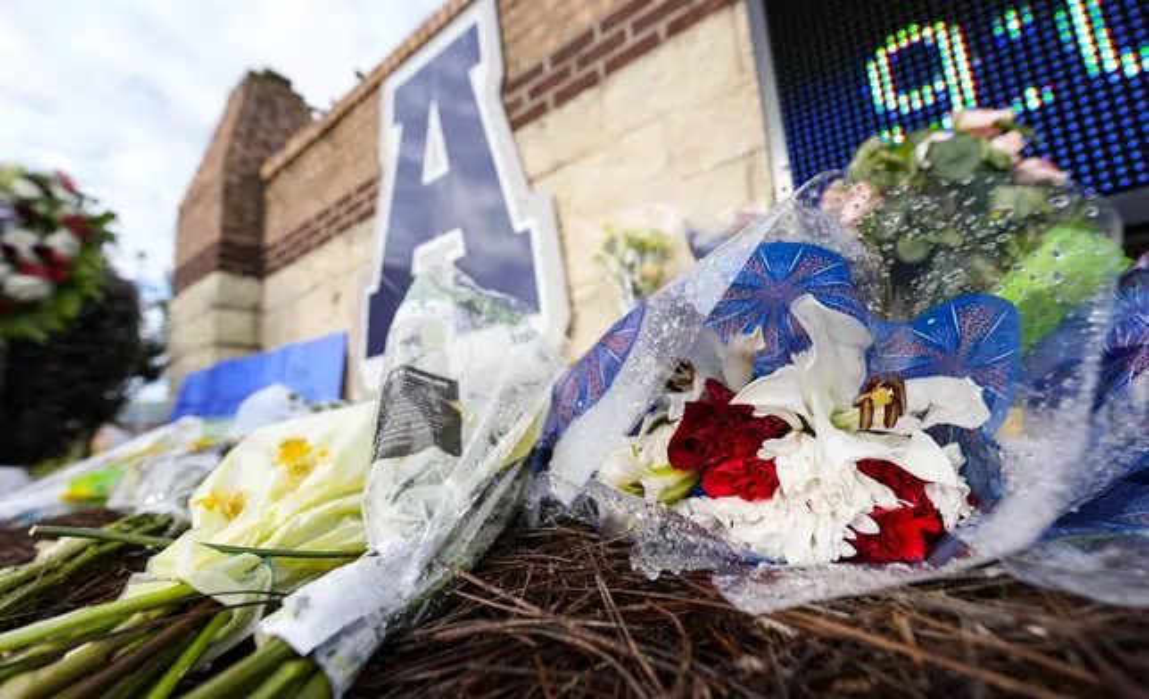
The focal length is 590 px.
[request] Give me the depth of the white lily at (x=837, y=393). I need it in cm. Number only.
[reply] 40.3
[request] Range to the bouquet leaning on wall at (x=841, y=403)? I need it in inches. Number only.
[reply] 16.0
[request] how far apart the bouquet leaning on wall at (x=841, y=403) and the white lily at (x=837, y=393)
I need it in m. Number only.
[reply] 0.009
